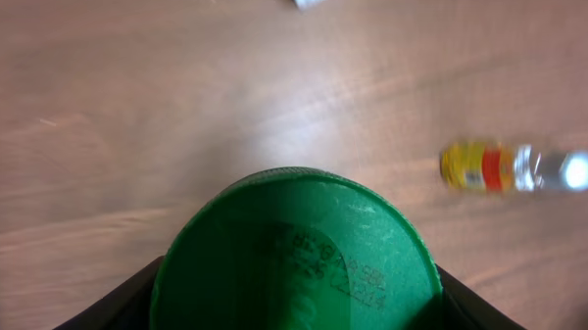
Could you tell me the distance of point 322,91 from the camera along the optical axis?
0.40 meters

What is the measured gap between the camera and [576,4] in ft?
1.42

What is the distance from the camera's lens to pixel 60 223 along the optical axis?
0.36m

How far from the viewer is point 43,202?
0.36 metres

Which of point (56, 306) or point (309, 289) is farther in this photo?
point (56, 306)

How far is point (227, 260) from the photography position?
0.07 metres

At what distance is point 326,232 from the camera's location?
0.07m

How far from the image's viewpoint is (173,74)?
0.38m

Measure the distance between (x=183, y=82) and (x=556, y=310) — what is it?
579 mm

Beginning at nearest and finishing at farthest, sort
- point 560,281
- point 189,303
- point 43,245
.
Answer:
point 189,303, point 43,245, point 560,281

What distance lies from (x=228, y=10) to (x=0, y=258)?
1.277ft

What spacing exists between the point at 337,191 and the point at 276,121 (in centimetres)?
32.7

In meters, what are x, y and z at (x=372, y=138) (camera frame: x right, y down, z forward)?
(0.100, -0.034, 0.404)

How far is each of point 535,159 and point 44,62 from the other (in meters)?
0.53

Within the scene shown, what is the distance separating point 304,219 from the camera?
0.07m

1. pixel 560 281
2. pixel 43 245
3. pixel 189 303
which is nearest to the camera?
pixel 189 303

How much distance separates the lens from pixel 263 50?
1.272 ft

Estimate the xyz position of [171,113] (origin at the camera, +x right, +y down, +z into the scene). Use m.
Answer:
(-0.145, -0.062, 0.377)

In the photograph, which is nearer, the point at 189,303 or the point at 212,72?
the point at 189,303

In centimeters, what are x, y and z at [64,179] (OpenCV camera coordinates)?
(-26.6, 1.7, 36.4)

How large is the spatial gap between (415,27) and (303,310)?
0.43m

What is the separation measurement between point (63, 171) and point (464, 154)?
0.47 meters

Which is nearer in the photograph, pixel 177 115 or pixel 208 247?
pixel 208 247
